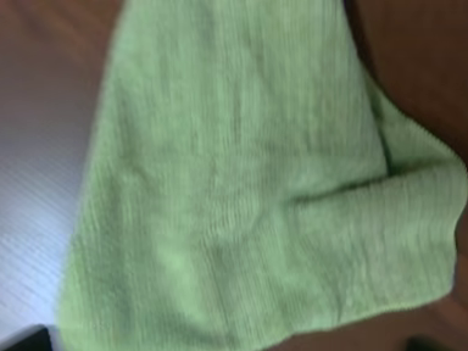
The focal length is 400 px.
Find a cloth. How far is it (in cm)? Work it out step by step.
Position in the image: (276, 195)
Opposite edges: (84, 186), (467, 186)
Span in the image = 467 - 84 = 383 px
Actual span: about 25.6 cm
Depth = focal length * actual span / span in the image = 400 * 25.6 / 383 = 26.7 cm
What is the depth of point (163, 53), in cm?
25.0
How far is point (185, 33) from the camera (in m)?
0.249
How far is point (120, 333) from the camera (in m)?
0.284
